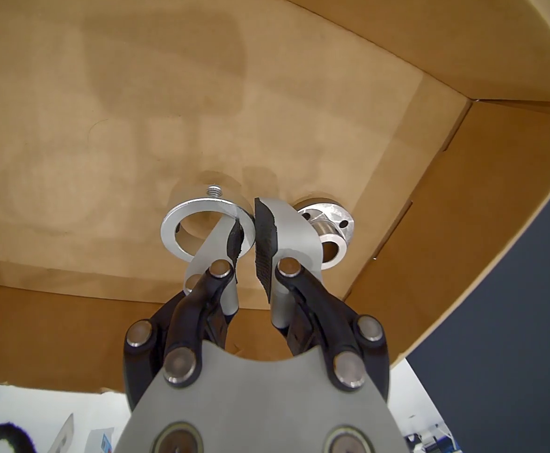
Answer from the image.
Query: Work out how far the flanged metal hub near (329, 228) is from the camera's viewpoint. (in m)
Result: 0.145 m.
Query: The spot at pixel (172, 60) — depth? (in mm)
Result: 95 mm.
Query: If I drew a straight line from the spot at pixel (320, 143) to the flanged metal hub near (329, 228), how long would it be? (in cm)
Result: 5.3 cm.
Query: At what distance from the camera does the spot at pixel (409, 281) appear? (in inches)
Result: 6.4 in.
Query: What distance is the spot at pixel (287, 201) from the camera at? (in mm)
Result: 148 mm.
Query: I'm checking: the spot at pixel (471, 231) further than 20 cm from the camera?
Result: Nope.
